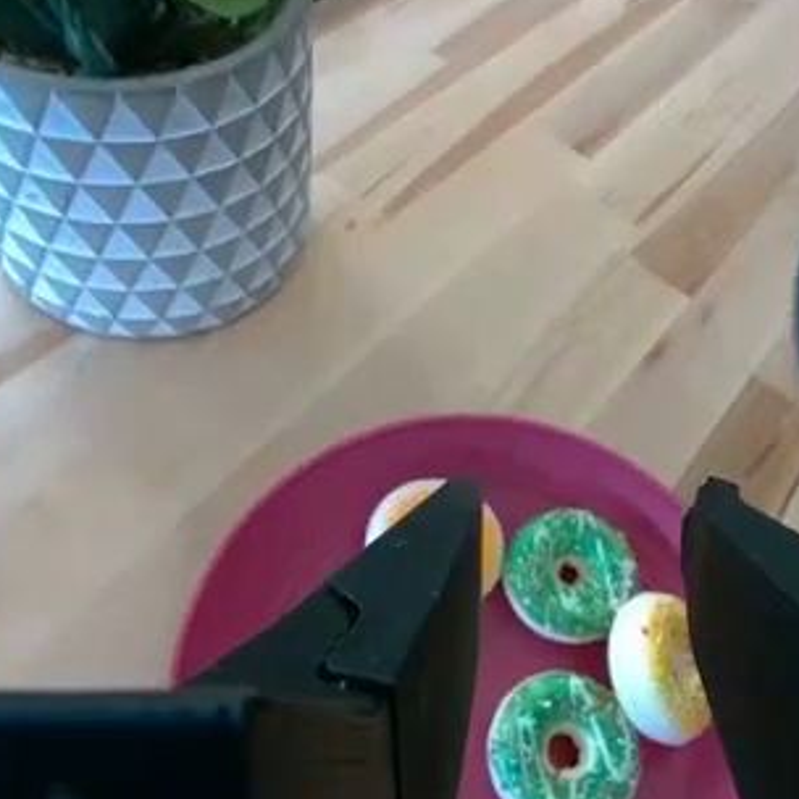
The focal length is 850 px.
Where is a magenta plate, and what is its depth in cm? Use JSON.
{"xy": [540, 466], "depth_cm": 33.3}
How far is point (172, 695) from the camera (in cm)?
3.6
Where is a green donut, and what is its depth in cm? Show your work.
Location: (569, 576)
Edges: (531, 628), (605, 520)
Apparent size = √((605 - 531)² + (628 - 520)²) = 131 px
Real size ≈ 4.9 cm
Distance from the camera = focal length × real size / apparent size = 850 × 4.9 / 131 = 31.8 cm
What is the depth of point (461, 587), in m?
0.082
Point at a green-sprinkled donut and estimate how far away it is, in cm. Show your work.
Location: (561, 737)
Edges: (500, 798), (624, 714)
Apparent size = √((624 - 500)² + (798 - 714)²) = 150 px
Real size ≈ 4.7 cm
Distance from the camera = focal length × real size / apparent size = 850 × 4.7 / 150 = 26.6 cm
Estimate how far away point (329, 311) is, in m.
0.376
